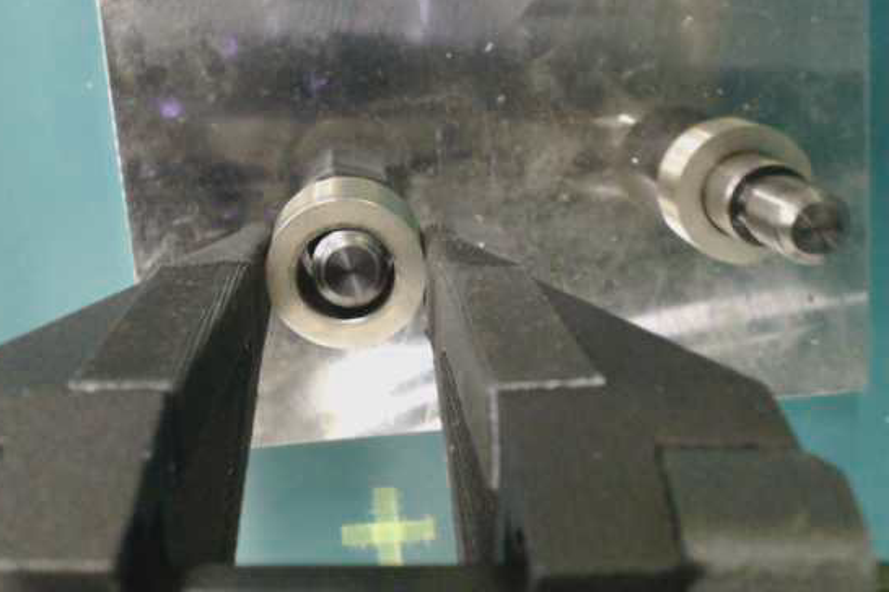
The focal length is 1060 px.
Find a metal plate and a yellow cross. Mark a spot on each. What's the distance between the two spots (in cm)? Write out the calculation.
Metal plate: at (489, 59), depth ~ 20.5 cm
Yellow cross: at (388, 534), depth ~ 25.1 cm
Gap across the image ~ 10.7 cm
Depth gap = 25.1 - 20.5 = 4.6 cm
Distance = sqrt(gap across the image**2 + depth gap**2) = sqrt(10.7**2 + 4.6**2) = 11.6 cm
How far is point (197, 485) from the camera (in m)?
0.115
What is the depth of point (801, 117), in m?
0.210
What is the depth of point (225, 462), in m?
0.125
